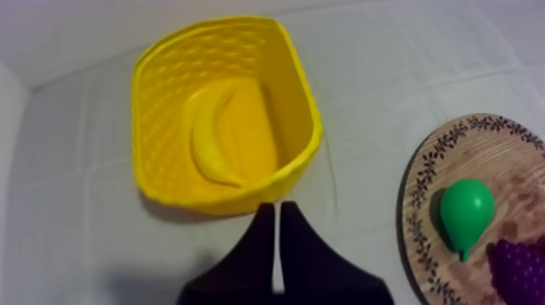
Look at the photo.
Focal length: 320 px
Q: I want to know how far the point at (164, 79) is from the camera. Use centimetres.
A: 39.2 cm
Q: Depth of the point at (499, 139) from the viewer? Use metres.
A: 0.382 m
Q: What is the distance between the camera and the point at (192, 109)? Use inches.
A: 17.2 in
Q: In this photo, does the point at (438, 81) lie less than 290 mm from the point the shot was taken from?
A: no
